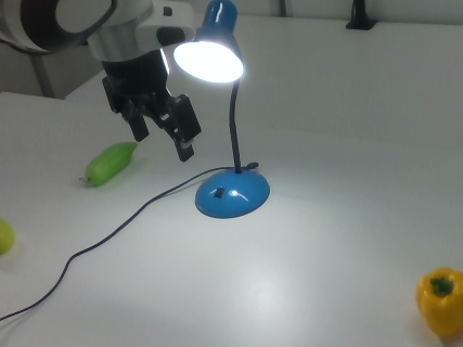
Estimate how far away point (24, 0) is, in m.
0.64
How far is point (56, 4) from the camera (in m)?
0.65
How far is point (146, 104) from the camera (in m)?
0.84
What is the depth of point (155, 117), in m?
0.84
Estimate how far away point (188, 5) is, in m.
0.81
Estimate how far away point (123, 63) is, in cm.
79.4
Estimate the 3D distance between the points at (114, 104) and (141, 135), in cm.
5.9
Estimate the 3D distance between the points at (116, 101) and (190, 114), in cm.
13.2
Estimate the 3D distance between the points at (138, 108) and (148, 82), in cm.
7.3
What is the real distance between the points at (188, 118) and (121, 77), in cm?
9.6
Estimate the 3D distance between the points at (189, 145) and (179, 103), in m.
0.07
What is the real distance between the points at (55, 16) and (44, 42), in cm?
3.2
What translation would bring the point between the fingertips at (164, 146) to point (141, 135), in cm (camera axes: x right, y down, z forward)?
-3.6, -1.7, 1.8
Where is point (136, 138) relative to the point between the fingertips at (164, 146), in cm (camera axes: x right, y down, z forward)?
-4.2, -1.3, 1.3
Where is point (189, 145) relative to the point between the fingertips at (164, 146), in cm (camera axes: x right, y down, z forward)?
4.1, -0.1, -4.5
